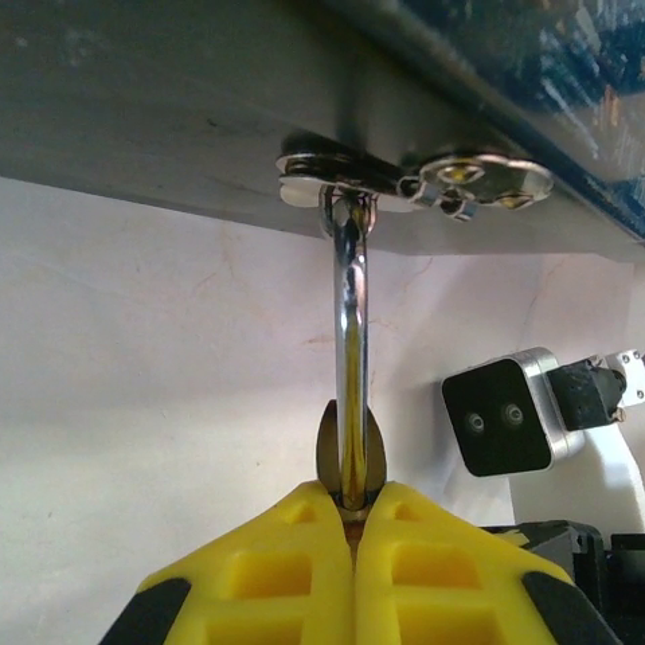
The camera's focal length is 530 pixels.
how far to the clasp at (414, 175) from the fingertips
6.0 centimeters.
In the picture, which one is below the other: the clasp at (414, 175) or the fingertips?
The fingertips.
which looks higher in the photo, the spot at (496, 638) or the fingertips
The fingertips.
